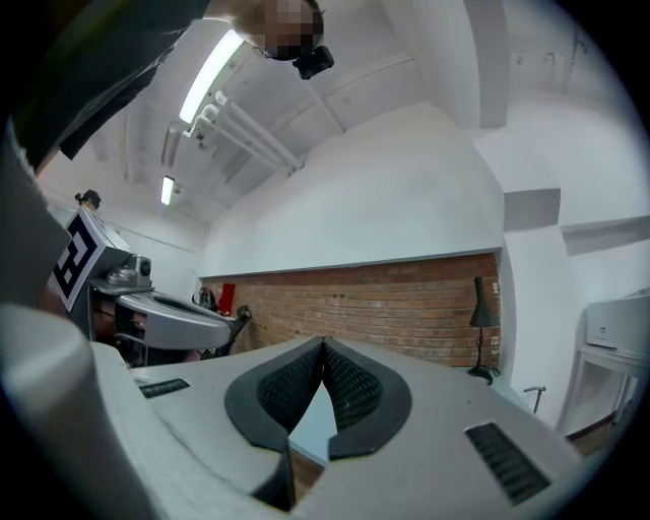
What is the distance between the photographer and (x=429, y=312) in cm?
79.2

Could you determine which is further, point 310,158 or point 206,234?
point 206,234

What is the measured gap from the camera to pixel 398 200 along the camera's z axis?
0.91 meters

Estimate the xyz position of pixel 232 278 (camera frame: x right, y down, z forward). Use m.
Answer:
(-1.568, 0.288, 2.330)

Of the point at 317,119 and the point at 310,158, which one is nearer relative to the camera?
the point at 317,119

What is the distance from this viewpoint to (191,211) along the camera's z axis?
2.85m

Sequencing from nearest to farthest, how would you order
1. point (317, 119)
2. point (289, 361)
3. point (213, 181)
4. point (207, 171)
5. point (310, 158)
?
1. point (289, 361)
2. point (317, 119)
3. point (310, 158)
4. point (207, 171)
5. point (213, 181)

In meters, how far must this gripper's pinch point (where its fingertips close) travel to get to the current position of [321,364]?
0.02

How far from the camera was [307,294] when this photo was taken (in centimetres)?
134.5

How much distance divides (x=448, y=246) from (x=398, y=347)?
0.67m

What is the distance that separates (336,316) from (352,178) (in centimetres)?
110.9

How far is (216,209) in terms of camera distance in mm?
2877

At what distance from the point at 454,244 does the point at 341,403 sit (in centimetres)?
92.8

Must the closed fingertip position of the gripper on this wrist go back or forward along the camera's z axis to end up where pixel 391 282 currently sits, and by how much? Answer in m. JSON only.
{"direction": "forward", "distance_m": 0.858}

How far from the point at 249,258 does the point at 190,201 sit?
234.0cm

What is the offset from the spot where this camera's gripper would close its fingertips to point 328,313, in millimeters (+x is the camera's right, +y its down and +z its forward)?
(25, 356, 1073)

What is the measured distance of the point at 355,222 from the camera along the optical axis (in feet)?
3.49

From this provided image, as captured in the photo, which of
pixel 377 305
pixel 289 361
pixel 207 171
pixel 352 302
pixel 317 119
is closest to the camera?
pixel 289 361

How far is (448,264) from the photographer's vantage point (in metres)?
0.78

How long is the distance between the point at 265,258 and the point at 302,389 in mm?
1654

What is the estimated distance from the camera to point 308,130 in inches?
54.15

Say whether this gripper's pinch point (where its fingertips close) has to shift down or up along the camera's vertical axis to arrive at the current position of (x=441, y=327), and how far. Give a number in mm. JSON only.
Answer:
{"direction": "down", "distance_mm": 329}

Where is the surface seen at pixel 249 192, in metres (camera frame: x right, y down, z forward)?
(-1.330, -1.195, 2.377)

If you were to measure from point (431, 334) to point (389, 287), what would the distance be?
38.6 cm

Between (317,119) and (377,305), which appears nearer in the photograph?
(377,305)

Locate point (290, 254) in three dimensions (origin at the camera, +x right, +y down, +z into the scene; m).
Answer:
(-0.321, -0.064, 1.377)

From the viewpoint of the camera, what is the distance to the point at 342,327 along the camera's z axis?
1.08 m
